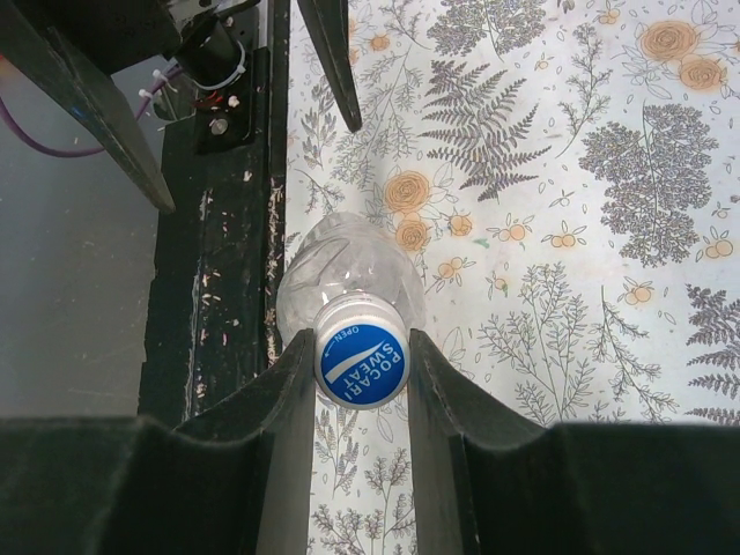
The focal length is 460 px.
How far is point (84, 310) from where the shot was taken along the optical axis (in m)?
0.456

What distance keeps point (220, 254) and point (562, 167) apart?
0.307 m

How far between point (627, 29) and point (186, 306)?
17.65 inches

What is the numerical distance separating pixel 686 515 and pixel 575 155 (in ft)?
1.198

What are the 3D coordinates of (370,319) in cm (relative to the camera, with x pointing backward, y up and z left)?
(-13.1, -1.1, 0.0)

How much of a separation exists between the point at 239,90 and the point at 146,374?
30.3 centimetres

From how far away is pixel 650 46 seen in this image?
360 millimetres

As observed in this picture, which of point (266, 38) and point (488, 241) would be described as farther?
point (266, 38)

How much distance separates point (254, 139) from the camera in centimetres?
46.5

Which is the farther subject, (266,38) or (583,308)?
(266,38)

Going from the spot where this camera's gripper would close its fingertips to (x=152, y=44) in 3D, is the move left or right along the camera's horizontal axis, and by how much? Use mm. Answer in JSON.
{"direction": "left", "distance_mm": 100}

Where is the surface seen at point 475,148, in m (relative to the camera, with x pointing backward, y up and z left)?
(-0.378, 0.112, -0.088)

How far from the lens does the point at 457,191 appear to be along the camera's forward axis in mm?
371

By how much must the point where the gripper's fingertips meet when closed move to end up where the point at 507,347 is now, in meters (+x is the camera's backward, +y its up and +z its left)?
(-0.171, -0.027, -0.098)

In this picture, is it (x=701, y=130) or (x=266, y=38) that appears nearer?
(x=701, y=130)

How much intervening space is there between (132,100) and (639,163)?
54.2 centimetres

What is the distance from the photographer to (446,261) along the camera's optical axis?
0.354 metres

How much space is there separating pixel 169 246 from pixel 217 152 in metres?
0.111

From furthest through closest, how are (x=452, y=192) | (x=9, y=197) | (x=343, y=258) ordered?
1. (x=9, y=197)
2. (x=452, y=192)
3. (x=343, y=258)

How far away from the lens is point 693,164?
1.053ft

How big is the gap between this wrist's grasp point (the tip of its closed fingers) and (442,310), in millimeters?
202

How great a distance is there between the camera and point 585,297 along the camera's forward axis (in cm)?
31.5

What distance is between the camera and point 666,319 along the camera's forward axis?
0.968ft

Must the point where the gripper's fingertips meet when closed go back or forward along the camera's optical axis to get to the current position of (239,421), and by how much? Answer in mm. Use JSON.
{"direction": "back", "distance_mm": 73}

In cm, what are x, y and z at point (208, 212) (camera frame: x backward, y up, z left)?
(-45.0, 7.0, 16.0)

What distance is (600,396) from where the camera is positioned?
29.3cm

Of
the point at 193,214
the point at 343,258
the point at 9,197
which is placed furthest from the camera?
the point at 9,197
